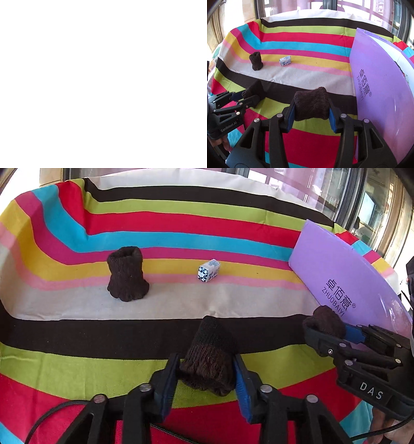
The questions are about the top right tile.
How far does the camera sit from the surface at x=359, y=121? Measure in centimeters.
Looks like 6.6 cm.
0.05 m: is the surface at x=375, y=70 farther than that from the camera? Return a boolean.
True
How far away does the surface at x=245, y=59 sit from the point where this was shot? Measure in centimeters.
Estimated at 25.2 cm.
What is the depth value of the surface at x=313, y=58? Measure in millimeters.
It's roughly 232 mm from the lens.
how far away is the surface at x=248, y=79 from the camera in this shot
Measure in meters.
0.181 m from the camera.
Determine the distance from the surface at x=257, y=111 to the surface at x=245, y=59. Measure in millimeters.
About 272 mm, straight-line.
